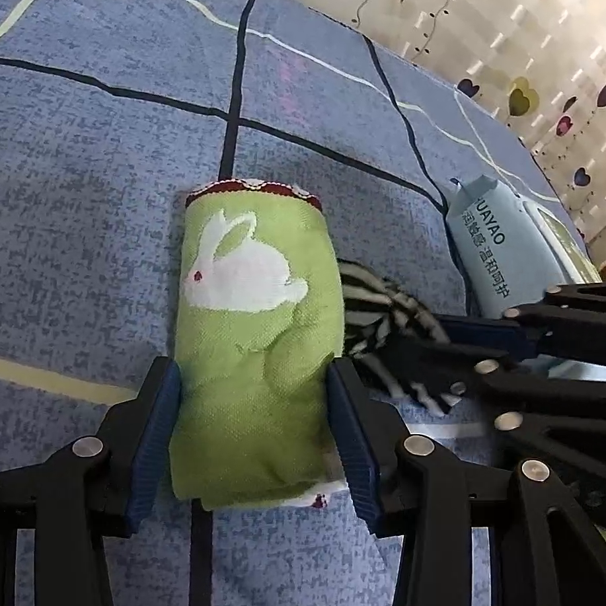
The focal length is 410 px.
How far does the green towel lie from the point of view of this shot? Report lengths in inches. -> Approximately 4.9 inches.
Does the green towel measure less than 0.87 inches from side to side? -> no
